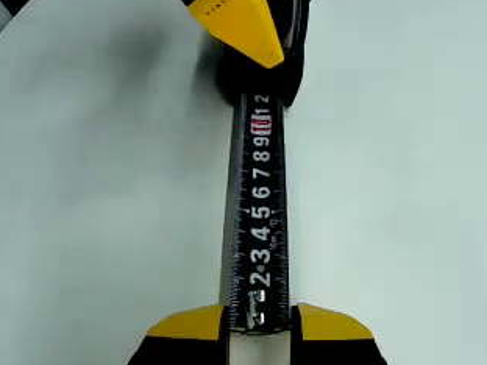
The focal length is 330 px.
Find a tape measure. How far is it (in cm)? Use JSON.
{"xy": [256, 281], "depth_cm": 11.7}
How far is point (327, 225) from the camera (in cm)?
14.5
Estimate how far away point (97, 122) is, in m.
0.180
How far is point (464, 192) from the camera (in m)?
0.155
